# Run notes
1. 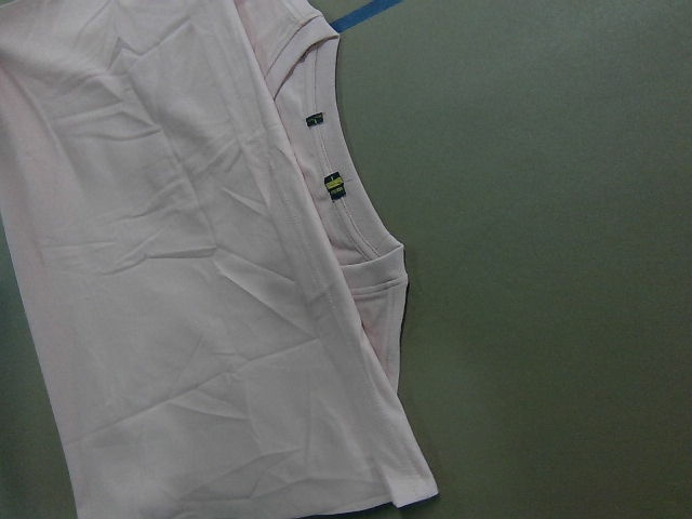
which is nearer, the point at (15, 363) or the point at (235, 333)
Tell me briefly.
The point at (235, 333) is closer.

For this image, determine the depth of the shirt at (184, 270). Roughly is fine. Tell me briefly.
The shirt at (184, 270) sits about 402 millimeters away.

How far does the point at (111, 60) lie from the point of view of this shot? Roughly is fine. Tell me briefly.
That's 452 millimeters.

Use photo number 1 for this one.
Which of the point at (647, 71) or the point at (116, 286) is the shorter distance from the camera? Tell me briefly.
The point at (647, 71) is in front.

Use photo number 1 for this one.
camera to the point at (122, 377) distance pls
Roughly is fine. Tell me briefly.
I'd say 425 millimeters.

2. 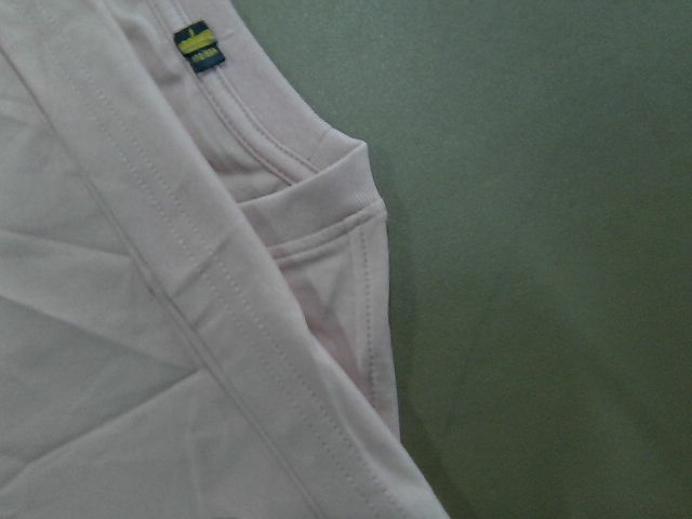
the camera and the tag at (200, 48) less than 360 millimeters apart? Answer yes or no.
yes

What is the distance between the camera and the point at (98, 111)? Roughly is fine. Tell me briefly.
Approximately 162 millimeters.

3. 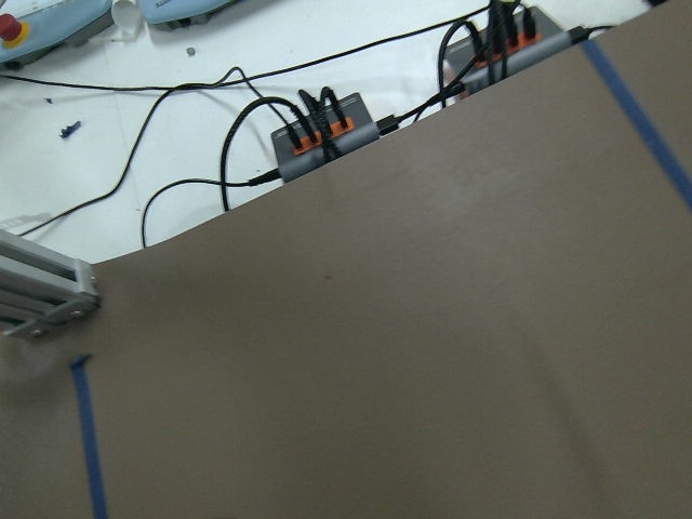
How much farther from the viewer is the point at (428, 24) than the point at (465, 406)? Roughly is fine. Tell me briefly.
About 213 millimeters further away.

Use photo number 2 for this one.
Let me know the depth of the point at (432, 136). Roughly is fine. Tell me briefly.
It's roughly 162 millimeters from the lens.

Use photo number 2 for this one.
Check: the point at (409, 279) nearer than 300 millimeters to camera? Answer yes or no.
yes

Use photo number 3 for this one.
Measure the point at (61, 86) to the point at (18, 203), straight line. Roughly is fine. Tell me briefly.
The distance is about 151 millimeters.

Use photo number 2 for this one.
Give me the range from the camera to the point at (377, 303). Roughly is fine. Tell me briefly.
Close to 154 millimeters.

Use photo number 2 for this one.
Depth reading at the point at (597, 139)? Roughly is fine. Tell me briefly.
160 millimeters.

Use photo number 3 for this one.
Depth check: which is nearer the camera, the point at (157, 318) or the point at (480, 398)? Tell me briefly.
Pretty sure it's the point at (480, 398).

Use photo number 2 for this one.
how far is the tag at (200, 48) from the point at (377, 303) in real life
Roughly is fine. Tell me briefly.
Close to 102 millimeters.

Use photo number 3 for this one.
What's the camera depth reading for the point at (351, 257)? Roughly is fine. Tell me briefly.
Around 326 millimeters.

